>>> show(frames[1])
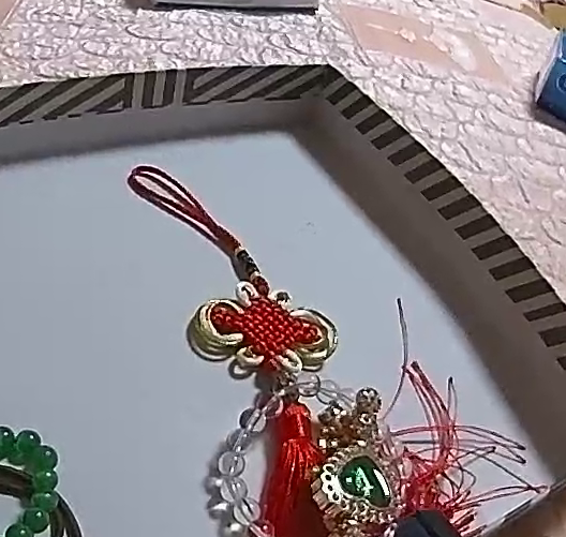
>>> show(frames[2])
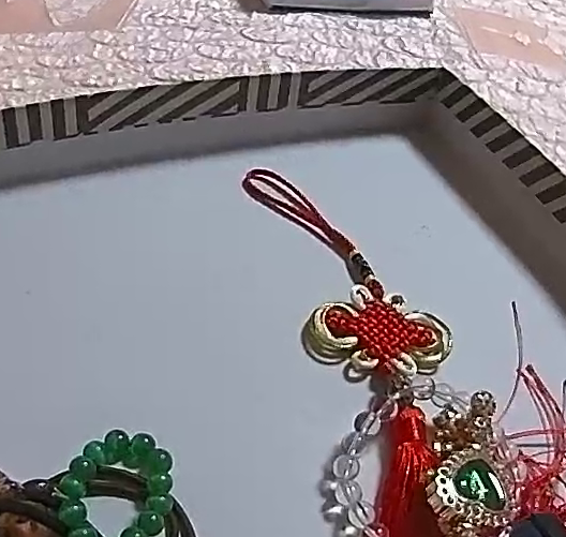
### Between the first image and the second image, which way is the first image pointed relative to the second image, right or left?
right

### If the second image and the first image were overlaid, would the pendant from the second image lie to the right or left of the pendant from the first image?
right

